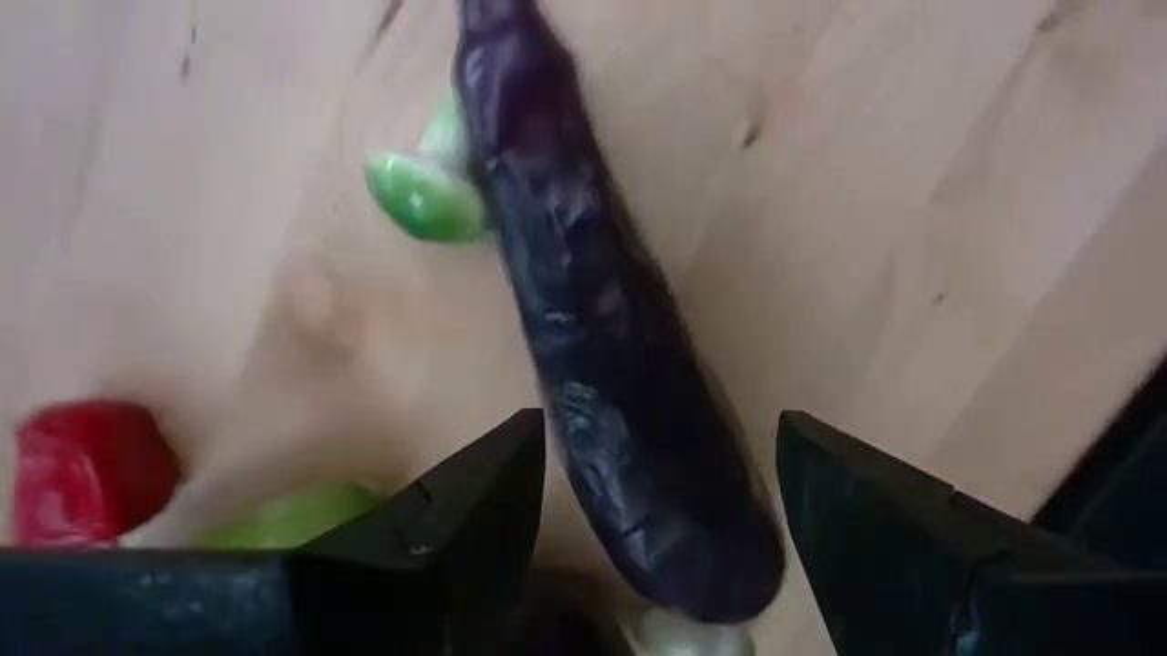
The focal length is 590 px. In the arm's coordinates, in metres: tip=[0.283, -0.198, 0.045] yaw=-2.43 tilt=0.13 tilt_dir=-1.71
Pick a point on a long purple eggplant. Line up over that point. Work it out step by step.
Long purple eggplant: pixel (602, 365)
Where the gripper would land: (630, 405)
Error right in the picture ≈ -0.006 m
Error up in the picture ≈ 0.009 m
Picture right, in the arm's axes = (cos(yaw), sin(yaw)) = (cos(-2.43), sin(-2.43)) = (-0.757, -0.653)
Picture up, in the arm's axes = (-sin(yaw), cos(yaw)) = (0.653, -0.757)
Move = error right × picture right + error up × picture up = -0.006 × (-0.757, -0.653) + 0.009 × (0.653, -0.757) = (0.010, -0.003) m
Goal = tip + move = (0.283, -0.198) + (0.010, -0.003) = (0.293, -0.201) m
Distance to move = √(0.010² + (-0.003)²) = 0.010 m
Lined up to begin with (within 0.02 m)? 0.010 < 0.02, so yes
